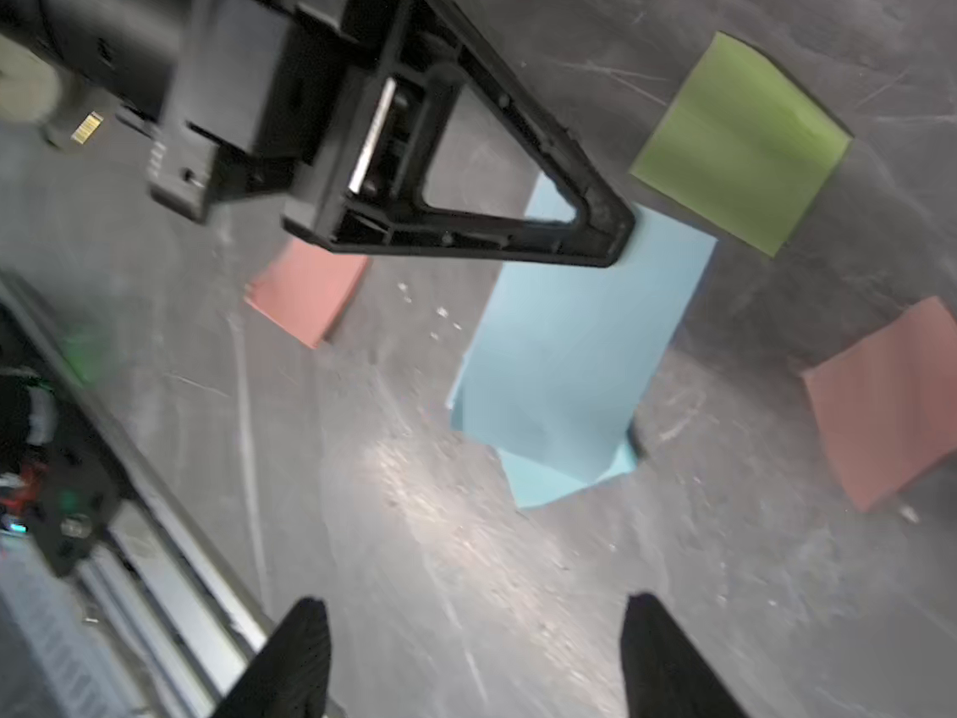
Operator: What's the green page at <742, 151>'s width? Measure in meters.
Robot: 0.073 m.
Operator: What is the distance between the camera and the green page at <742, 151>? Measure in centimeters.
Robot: 25.8 cm.
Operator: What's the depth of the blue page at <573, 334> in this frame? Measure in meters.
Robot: 0.160 m.
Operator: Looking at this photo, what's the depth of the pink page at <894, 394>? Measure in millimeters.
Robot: 224 mm.
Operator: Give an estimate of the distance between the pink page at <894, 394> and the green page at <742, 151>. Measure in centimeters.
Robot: 11.2 cm.
